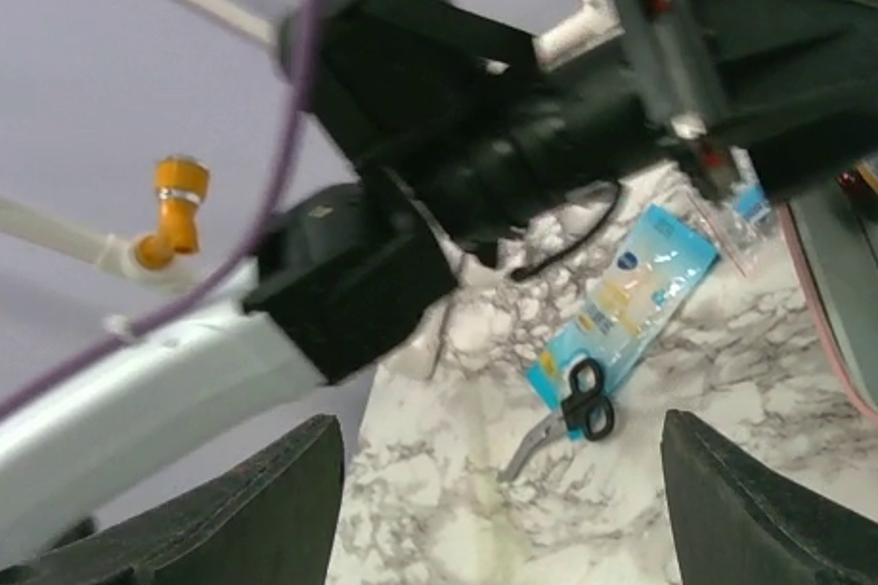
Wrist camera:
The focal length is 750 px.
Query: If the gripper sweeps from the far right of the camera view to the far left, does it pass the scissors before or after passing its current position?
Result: before
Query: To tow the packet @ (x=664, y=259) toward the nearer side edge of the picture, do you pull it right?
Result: yes
